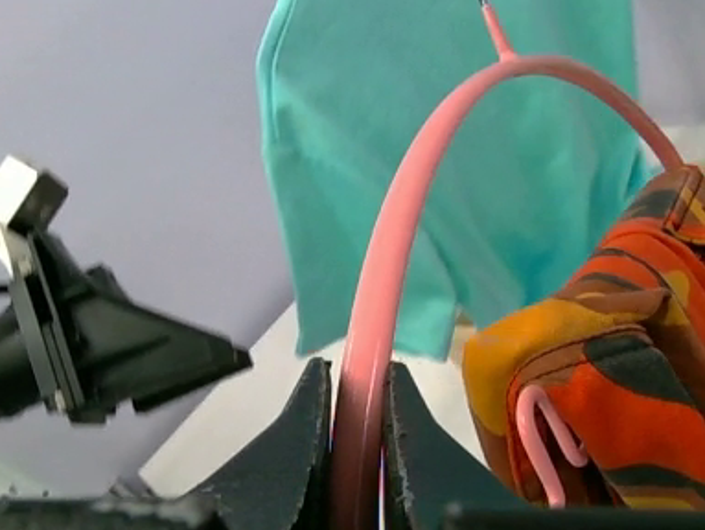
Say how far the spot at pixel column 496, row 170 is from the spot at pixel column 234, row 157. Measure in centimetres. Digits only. 55.8
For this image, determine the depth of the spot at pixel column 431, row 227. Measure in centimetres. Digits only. 49.4
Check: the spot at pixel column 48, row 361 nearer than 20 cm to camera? no
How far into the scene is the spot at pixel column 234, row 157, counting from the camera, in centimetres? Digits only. 106.7
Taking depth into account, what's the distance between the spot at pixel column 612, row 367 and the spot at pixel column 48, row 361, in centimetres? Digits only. 27.9
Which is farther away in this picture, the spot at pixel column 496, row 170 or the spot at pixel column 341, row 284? spot at pixel column 496, row 170
